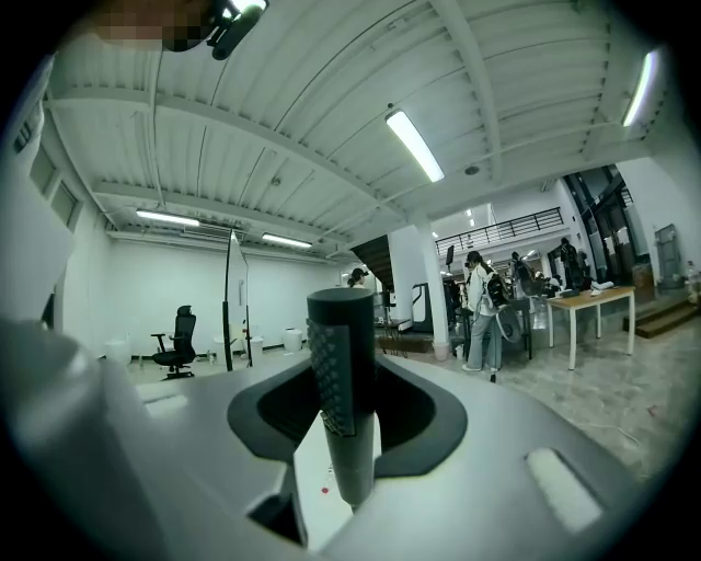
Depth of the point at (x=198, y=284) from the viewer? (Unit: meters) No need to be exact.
3.05
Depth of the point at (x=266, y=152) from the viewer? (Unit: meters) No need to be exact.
1.62
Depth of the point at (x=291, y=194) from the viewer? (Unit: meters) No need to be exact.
2.50
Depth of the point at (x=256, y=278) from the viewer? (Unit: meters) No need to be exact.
4.03
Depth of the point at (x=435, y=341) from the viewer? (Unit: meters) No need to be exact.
2.64
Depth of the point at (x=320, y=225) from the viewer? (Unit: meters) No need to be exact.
3.65
